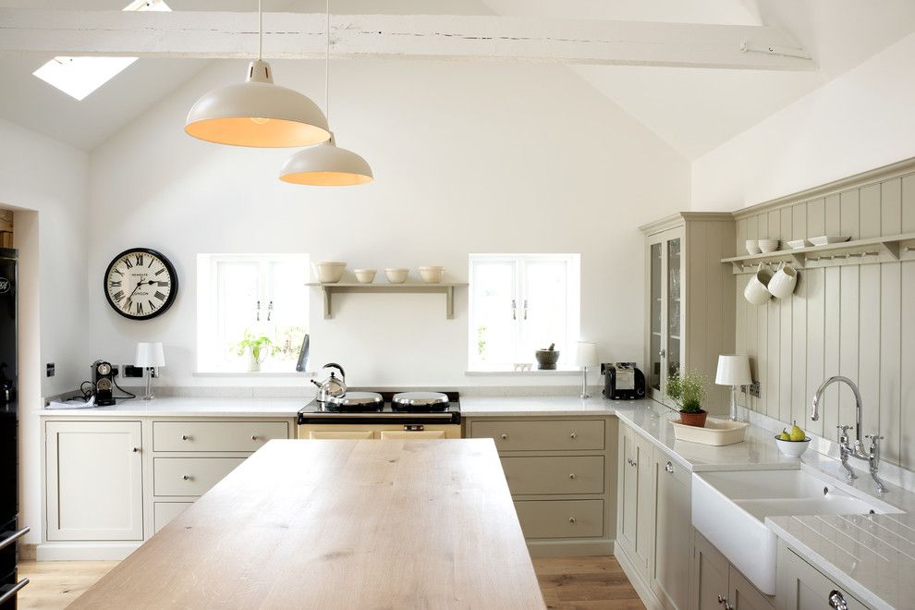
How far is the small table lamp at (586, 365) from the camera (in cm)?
426.2
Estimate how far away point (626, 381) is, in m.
4.234
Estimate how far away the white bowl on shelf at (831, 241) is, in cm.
268.6
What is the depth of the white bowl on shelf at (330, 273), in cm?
416.0
